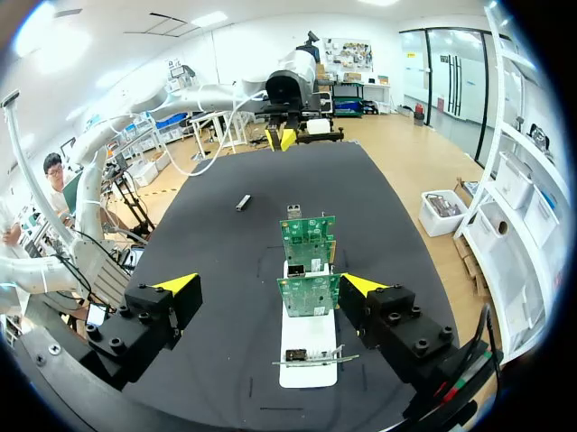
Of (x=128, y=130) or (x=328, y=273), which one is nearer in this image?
(x=328, y=273)

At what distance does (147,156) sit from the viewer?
3.075 meters

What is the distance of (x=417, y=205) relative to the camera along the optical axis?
1.362 metres

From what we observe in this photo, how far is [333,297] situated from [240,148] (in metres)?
2.777

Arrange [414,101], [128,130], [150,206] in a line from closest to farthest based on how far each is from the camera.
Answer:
1. [150,206]
2. [128,130]
3. [414,101]

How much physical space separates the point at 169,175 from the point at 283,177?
273.3 centimetres

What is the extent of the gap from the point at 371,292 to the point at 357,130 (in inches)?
116.62

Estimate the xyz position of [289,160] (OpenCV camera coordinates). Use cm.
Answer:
(0.4, -18.7, 62.9)

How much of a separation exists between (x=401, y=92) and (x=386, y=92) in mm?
451

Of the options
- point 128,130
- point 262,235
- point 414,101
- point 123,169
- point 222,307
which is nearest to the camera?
point 222,307

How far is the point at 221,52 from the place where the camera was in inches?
92.65

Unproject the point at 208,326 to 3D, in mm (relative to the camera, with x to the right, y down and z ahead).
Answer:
(-132, 190, 262)

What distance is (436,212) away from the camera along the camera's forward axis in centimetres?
107.8

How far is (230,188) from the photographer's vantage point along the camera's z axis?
0.555m

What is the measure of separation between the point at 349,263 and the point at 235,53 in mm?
3785

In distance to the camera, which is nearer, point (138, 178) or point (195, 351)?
point (195, 351)

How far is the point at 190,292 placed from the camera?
0.085 metres

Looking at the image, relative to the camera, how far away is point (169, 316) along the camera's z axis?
6.2 cm

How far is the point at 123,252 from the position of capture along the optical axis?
938 millimetres

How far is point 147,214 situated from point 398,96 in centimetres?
503.5

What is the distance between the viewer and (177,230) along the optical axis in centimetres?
44.8

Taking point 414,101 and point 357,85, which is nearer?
point 357,85

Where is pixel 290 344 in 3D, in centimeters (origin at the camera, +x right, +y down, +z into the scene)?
(0.6, 19.0, 23.4)
